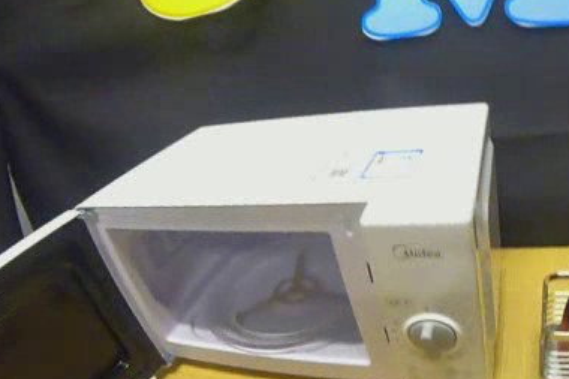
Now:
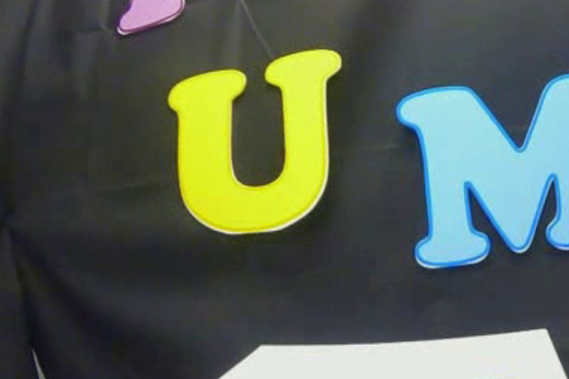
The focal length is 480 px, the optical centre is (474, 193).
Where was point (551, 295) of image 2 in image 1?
[509, 78]
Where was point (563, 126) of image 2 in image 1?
out of view
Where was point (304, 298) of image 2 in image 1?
[251, 83]
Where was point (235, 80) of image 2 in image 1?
out of view
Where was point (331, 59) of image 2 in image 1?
out of view
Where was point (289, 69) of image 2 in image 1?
out of view
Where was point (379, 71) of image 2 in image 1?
out of view
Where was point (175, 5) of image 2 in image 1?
out of view
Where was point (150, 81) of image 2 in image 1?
out of view
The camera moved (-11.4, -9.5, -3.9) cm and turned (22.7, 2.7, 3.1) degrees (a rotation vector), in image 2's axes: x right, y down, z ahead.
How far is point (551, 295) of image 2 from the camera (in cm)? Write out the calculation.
In image 1: (509, 78)
Lens distortion: too large to triangulate
Depth ≈ 74.3 cm
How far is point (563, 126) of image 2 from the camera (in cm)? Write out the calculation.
In image 1: out of view, so can't triangulate
Depth ≈ 75.1 cm
